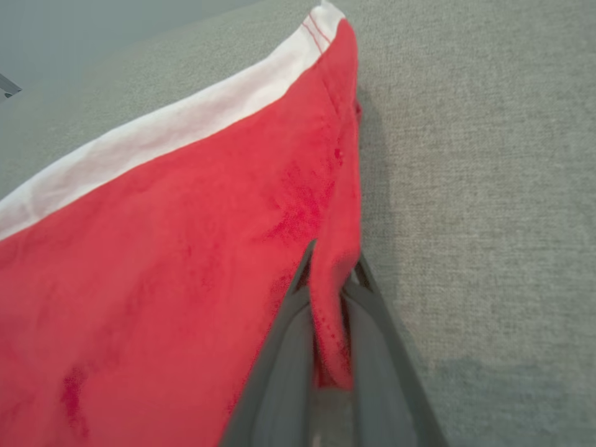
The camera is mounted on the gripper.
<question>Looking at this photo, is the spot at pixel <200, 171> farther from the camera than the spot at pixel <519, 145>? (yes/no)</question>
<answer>yes</answer>
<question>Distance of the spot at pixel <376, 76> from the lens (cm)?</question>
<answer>14.8</answer>
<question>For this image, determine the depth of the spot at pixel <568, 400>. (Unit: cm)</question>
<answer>7.4</answer>
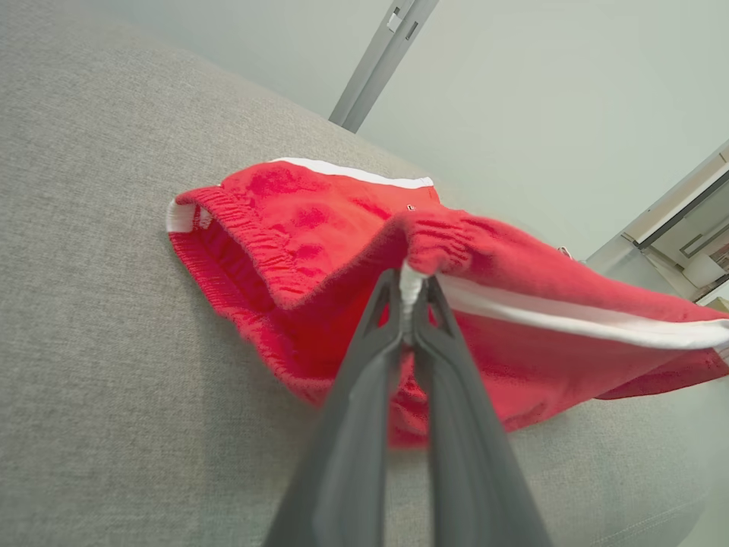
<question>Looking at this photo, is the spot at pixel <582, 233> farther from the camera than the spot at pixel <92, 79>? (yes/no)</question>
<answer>yes</answer>
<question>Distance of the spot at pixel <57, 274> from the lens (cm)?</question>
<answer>16.8</answer>
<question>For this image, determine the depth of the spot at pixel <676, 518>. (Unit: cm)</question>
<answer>34.6</answer>
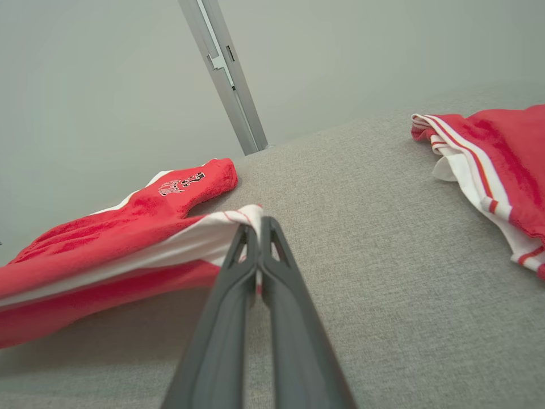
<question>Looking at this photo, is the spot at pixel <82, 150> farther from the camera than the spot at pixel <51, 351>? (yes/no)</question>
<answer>yes</answer>
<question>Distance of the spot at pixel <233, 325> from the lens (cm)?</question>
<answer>6.5</answer>
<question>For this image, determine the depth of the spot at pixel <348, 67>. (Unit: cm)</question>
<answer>67.2</answer>
